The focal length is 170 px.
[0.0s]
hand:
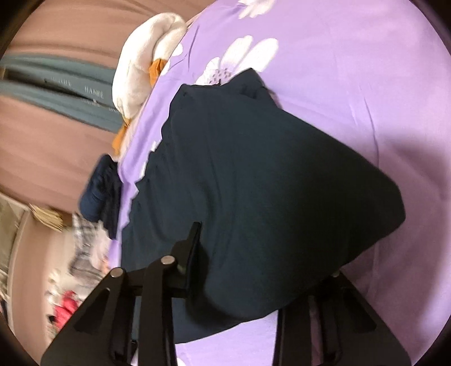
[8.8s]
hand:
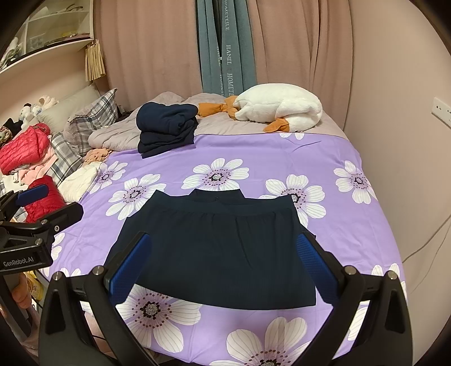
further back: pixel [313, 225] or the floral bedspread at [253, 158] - The floral bedspread at [253, 158]
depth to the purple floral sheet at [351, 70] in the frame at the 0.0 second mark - 8 centimetres
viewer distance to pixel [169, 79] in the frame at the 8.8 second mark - 125 centimetres
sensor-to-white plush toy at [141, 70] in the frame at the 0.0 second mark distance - 46 centimetres
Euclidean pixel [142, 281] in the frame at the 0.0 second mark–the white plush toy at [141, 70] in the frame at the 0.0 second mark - 65 centimetres
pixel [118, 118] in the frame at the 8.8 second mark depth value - 122 centimetres
